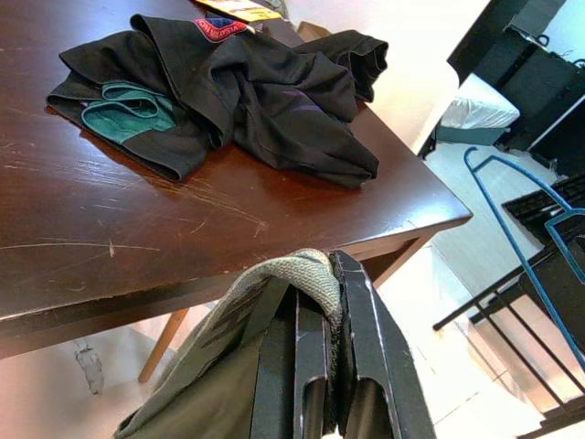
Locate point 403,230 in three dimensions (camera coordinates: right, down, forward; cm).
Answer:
(11.6, 1.2, 39.3)

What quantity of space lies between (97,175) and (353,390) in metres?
0.244

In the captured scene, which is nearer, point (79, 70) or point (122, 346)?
point (79, 70)

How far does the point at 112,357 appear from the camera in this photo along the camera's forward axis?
88.4 centimetres

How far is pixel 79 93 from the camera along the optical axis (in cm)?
29.0

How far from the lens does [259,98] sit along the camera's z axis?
0.369 meters

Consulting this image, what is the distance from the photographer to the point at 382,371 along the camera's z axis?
6.6 cm

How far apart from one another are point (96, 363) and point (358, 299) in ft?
3.161

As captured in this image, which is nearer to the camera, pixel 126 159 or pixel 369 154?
pixel 126 159

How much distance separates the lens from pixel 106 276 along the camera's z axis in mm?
209

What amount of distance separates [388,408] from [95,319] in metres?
0.202

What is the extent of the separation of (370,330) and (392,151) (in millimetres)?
477

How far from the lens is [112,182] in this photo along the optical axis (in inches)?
10.09

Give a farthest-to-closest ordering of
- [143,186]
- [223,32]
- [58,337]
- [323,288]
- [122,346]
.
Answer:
[122,346] > [223,32] > [143,186] > [58,337] > [323,288]

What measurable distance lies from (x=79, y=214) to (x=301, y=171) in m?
0.201

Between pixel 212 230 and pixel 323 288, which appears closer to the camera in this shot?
pixel 323 288

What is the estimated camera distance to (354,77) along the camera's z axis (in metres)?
0.528

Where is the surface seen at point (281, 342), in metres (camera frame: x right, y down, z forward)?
(-0.002, 0.024, 0.074)

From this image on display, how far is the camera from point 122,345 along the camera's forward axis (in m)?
0.913

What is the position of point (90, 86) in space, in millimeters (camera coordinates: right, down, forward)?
(-162, -107, 300)

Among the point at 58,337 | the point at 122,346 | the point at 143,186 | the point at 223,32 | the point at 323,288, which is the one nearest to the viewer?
the point at 323,288

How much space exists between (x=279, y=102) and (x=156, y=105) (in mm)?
114

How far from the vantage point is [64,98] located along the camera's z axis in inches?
11.19
